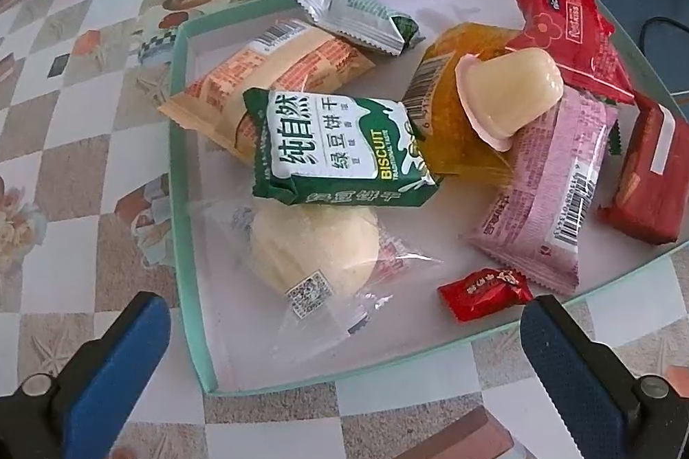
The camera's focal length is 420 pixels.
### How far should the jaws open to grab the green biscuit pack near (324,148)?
1.8 in

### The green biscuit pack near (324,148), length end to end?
2.5 in

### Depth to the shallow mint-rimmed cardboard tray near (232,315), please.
7.8 in

